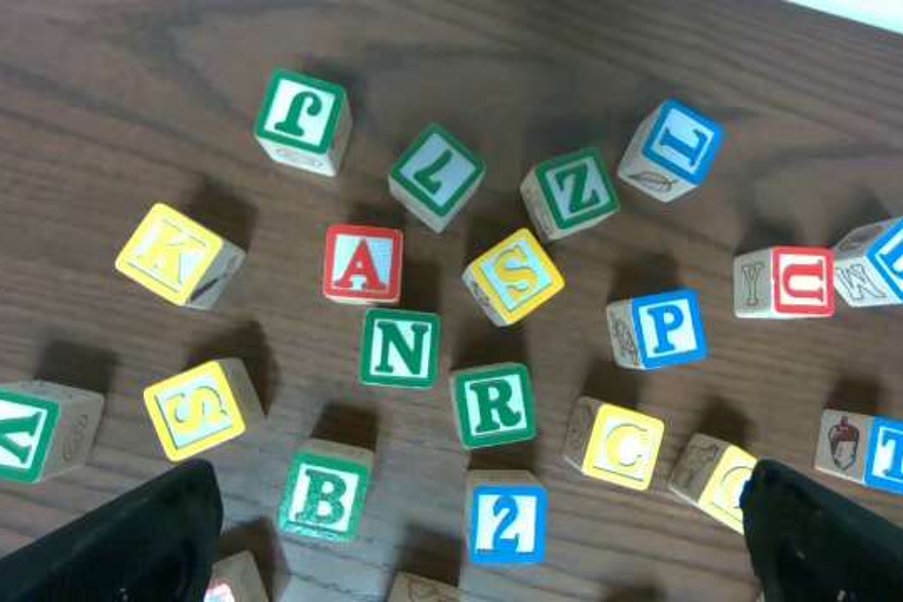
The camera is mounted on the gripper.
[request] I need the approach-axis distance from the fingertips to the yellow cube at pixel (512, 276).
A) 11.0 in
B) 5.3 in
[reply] B) 5.3 in
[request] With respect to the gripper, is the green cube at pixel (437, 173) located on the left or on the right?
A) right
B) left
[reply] B) left
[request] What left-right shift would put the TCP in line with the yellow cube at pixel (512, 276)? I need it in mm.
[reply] right: 15 mm
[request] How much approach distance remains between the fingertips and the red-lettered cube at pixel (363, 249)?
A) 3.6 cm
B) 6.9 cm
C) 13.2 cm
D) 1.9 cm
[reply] C) 13.2 cm
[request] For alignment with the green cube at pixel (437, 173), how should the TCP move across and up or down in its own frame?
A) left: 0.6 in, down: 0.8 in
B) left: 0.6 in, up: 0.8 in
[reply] B) left: 0.6 in, up: 0.8 in
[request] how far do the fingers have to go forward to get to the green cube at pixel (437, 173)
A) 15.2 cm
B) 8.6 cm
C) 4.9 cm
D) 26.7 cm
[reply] A) 15.2 cm
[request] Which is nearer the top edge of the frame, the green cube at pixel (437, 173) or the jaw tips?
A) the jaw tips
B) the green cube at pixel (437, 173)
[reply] B) the green cube at pixel (437, 173)
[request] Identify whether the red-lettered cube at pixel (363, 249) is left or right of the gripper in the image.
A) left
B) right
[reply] A) left
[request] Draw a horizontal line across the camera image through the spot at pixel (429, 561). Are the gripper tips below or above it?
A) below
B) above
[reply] B) above
